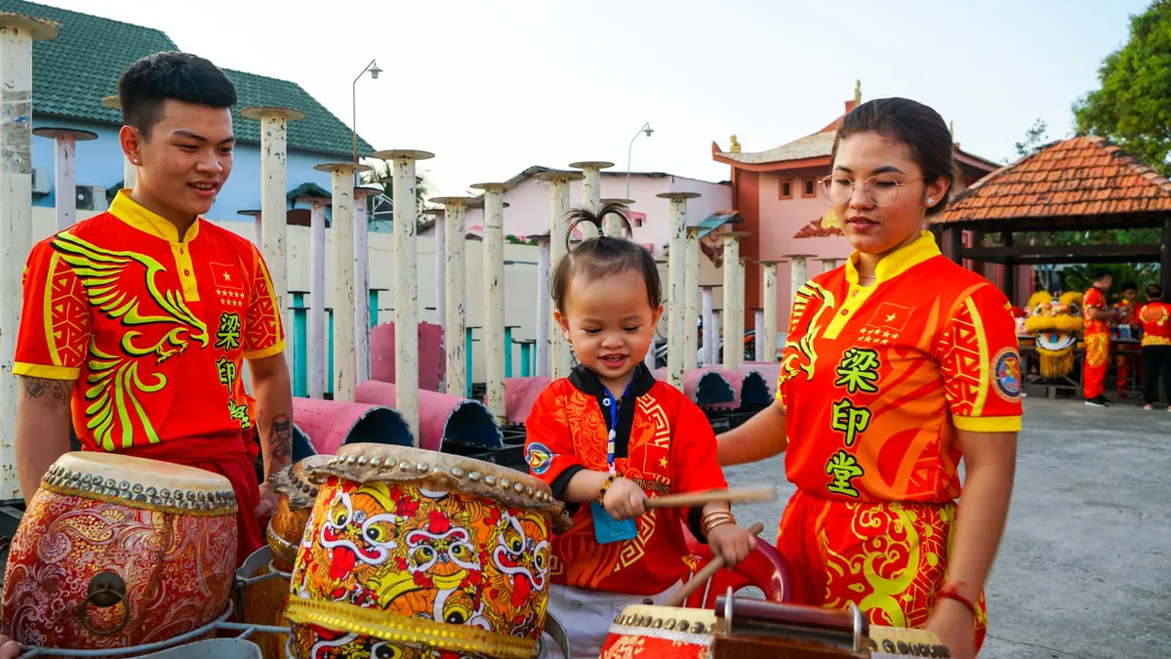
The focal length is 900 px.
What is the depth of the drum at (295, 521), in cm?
200.8
